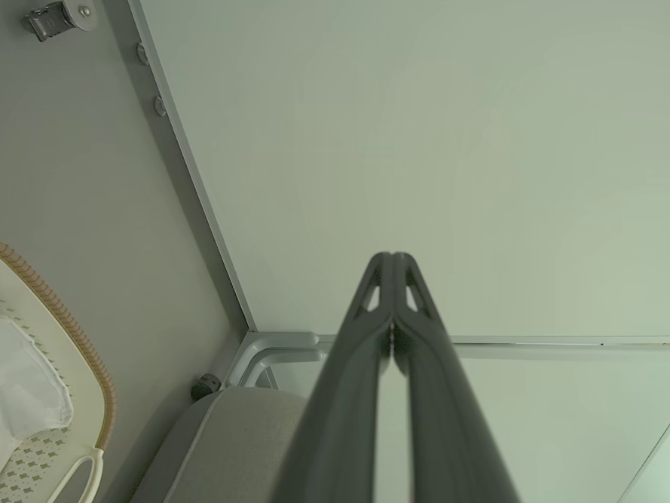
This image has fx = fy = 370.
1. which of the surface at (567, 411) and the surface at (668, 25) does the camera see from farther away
The farther one is the surface at (567, 411).
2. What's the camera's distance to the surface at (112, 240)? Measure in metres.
Around 0.653 meters.
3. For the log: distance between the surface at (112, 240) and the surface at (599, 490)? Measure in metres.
Looks like 1.627 meters.
